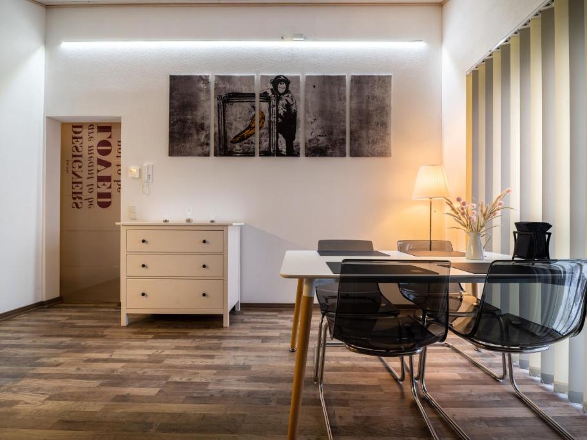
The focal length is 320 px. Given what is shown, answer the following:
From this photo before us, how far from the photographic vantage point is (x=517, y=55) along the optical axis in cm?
228

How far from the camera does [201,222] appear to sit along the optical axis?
3021 millimetres

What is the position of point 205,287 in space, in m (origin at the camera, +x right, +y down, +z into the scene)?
(-0.83, 0.64, 3.04)

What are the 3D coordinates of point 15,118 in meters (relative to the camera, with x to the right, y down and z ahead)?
(-2.94, -1.07, 3.43)

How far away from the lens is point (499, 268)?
1290 millimetres

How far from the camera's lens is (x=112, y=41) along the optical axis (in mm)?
3710

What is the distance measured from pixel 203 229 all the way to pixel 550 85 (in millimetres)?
2829

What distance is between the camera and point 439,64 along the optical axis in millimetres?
3634

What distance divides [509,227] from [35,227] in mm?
4716

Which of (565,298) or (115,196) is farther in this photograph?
(115,196)

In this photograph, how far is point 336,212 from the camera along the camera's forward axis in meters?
3.66

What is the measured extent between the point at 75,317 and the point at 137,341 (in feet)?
3.77

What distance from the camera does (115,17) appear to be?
3710 mm

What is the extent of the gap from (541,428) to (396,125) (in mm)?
2963

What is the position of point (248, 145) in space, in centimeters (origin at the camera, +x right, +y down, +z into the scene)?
(-51, -85, 366)

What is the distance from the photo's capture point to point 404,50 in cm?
364

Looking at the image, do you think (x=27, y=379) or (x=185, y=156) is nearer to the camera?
(x=27, y=379)

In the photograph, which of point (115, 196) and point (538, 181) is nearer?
point (538, 181)

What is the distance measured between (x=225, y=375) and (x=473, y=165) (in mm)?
2662

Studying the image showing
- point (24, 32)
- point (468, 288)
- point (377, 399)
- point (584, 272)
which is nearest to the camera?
point (584, 272)

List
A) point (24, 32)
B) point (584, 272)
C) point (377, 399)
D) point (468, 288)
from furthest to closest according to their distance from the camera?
point (24, 32) → point (468, 288) → point (377, 399) → point (584, 272)

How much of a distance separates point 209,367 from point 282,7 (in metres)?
3.75

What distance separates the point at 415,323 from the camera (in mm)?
1411
